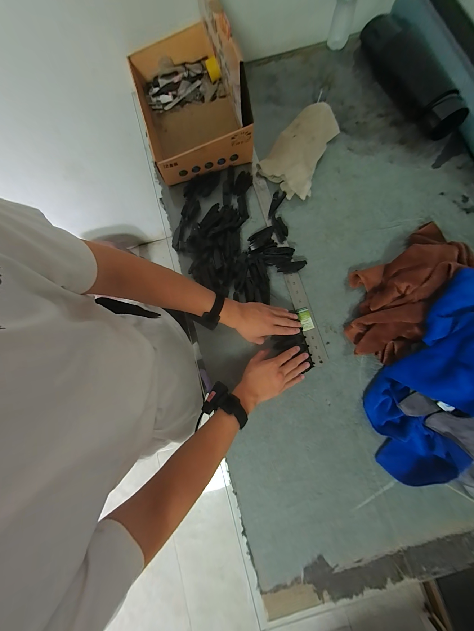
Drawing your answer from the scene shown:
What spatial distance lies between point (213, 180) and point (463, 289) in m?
0.683

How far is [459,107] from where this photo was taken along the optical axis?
0.630 m

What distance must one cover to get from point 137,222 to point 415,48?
1.450m

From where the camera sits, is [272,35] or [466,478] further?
[272,35]

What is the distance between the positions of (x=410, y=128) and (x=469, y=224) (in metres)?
0.382

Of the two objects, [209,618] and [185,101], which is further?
[209,618]

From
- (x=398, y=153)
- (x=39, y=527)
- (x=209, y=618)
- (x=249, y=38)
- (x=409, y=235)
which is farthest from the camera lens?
(x=209, y=618)

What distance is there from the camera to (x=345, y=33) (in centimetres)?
79.7

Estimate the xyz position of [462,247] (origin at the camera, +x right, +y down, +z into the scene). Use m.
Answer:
(0.533, -0.161, 0.522)

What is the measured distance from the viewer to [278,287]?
610mm

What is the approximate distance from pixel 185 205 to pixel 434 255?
25.54 inches

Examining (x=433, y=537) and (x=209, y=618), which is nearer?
(x=433, y=537)

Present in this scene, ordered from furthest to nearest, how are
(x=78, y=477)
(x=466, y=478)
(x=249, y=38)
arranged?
(x=249, y=38) → (x=466, y=478) → (x=78, y=477)

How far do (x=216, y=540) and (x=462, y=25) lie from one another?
266.5 cm

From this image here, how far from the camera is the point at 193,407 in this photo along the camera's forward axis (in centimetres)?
49.7

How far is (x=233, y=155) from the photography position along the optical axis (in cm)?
64.1

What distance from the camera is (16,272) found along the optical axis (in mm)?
212

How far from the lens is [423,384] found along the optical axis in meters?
0.462

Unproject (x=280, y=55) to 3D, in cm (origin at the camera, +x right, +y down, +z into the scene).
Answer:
(16.4, -98.1, 83.4)

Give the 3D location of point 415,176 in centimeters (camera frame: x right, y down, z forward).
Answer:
(55.2, -43.0, 68.5)

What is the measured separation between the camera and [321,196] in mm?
670

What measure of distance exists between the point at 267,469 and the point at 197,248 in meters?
0.577

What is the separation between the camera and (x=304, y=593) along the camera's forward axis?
1.557 ft
